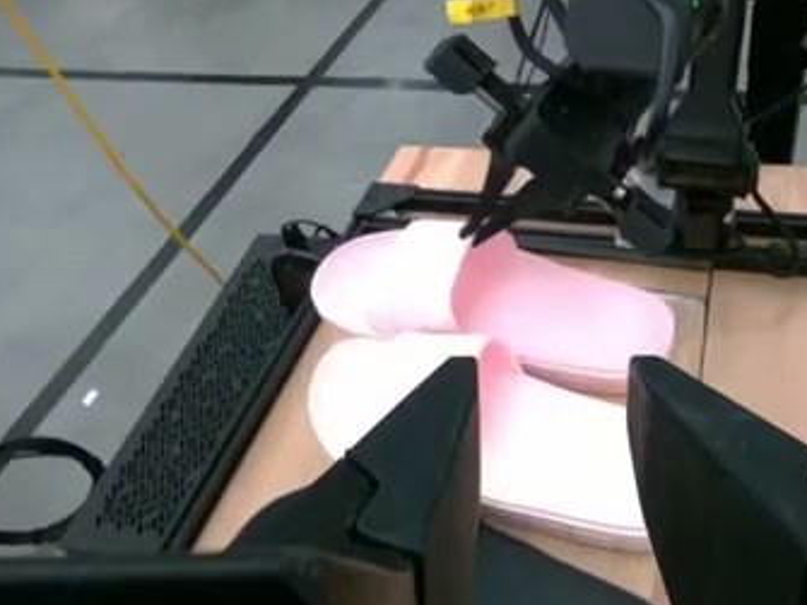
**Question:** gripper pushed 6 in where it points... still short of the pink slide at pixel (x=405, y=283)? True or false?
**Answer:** true

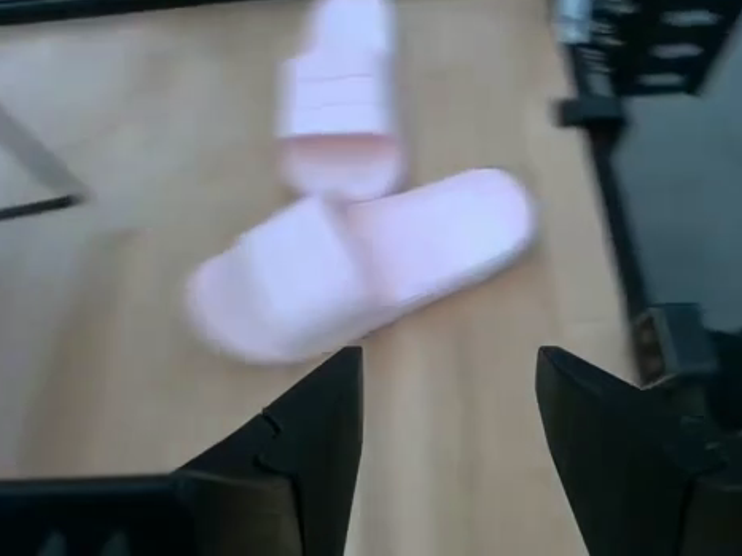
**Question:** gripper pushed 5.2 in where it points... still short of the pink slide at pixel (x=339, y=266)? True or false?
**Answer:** true

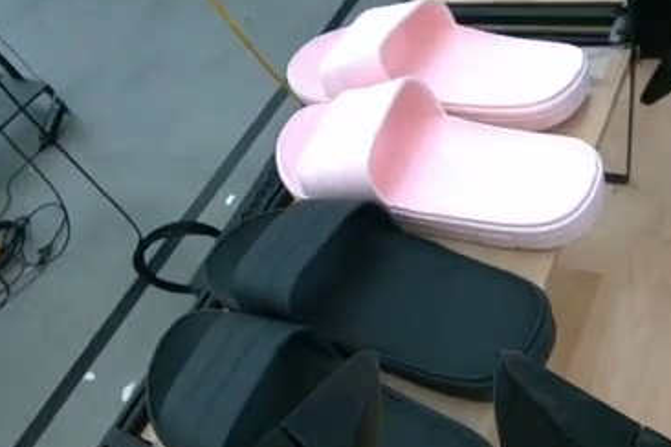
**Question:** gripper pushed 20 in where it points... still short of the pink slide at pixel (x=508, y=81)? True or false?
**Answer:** false

